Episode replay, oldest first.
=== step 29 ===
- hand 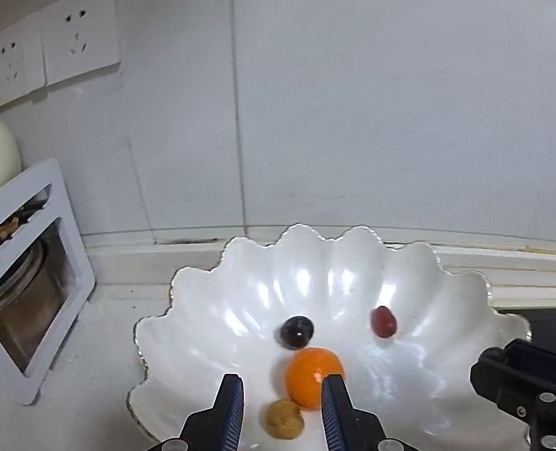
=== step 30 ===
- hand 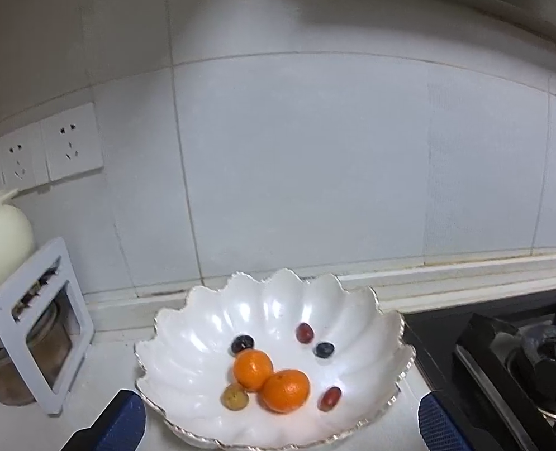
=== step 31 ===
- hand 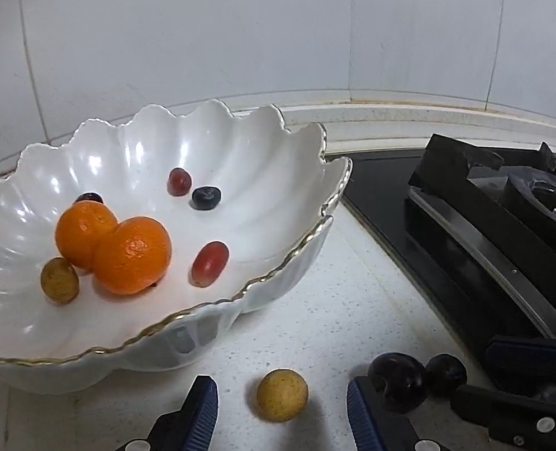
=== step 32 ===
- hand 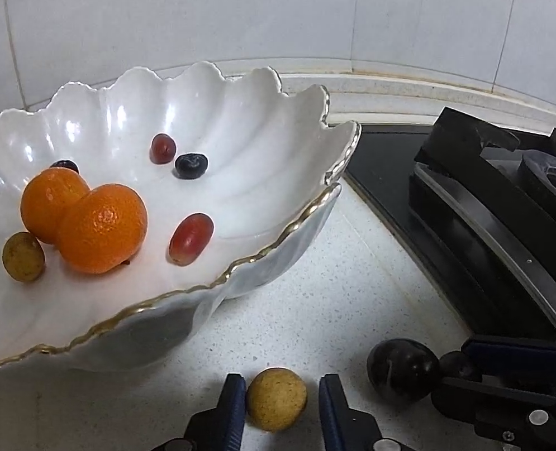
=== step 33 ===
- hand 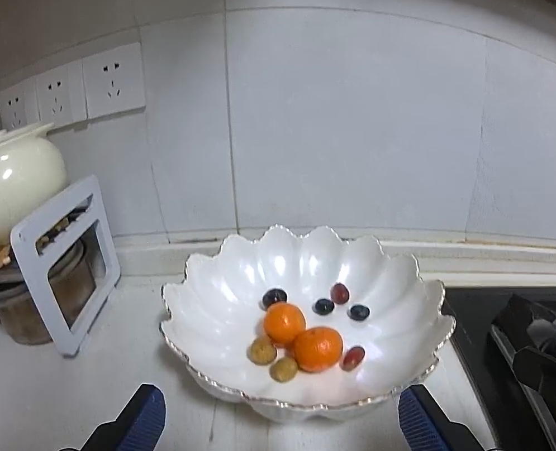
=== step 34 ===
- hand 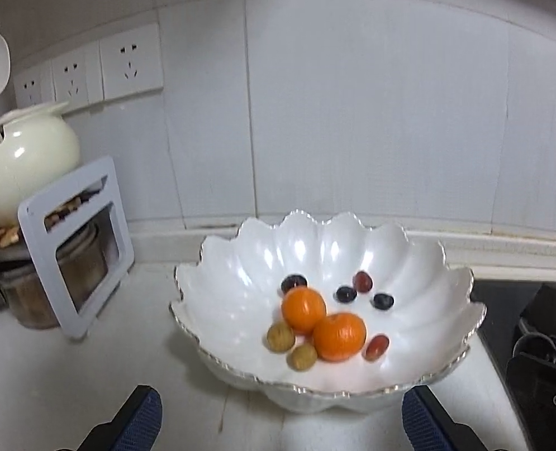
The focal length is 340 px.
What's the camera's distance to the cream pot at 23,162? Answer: 296 millimetres
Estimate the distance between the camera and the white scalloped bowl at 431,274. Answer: 346 millimetres
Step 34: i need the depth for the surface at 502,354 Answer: 276 millimetres
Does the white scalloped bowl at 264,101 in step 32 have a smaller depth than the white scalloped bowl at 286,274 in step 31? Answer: nope
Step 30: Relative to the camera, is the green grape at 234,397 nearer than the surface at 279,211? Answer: yep
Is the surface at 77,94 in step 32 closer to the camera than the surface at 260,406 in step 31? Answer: nope
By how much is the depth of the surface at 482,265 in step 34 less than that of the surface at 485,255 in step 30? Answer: 74 millimetres
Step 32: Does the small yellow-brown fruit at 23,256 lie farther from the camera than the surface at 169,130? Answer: nope
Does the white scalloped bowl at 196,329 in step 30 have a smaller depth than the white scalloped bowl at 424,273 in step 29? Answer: nope
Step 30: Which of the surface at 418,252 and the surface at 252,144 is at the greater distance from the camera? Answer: the surface at 418,252
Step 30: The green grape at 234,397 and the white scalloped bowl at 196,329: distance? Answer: 121 millimetres
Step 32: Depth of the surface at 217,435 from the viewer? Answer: 78 millimetres
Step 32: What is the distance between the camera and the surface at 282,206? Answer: 173 millimetres
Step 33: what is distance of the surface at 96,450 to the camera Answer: 65 millimetres
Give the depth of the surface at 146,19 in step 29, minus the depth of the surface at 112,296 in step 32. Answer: 109 millimetres
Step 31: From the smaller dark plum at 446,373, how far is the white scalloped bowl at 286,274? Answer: 91 millimetres
